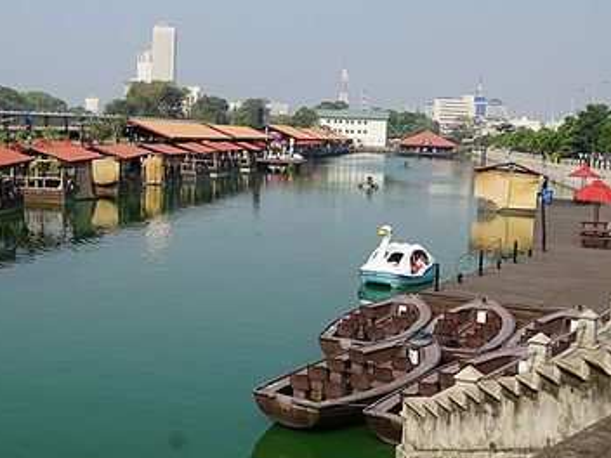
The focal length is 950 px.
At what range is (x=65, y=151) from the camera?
62544 mm

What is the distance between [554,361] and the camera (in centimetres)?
1316

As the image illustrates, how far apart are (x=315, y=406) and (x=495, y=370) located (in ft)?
11.9

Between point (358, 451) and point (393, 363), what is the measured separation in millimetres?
2724

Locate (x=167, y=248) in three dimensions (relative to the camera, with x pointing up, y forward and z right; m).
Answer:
(-0.92, 43.44, -6.36)

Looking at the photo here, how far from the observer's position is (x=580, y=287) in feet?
94.5

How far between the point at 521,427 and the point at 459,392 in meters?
1.06

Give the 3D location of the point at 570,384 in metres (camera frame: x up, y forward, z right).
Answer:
(-2.05, 12.83, 3.47)

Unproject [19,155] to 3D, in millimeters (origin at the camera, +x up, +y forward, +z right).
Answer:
(4351, 54747, -16739)

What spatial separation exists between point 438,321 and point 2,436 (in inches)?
407

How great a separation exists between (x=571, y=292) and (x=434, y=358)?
9.93 meters

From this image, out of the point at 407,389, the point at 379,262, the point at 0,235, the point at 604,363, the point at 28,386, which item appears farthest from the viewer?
the point at 0,235

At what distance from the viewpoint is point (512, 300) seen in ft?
85.0

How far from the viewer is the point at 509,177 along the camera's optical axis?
6010cm

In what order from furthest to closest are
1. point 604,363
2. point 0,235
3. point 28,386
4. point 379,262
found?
point 0,235 > point 379,262 > point 28,386 > point 604,363

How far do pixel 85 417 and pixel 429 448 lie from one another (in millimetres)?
8159

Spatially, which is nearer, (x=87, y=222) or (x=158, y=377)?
(x=158, y=377)

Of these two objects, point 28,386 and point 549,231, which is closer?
point 28,386

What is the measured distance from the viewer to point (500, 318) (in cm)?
2250

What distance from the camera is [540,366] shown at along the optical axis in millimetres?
13209

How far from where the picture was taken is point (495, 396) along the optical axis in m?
13.5

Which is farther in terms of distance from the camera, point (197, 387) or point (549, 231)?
point (549, 231)

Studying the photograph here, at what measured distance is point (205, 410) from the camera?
2000 cm
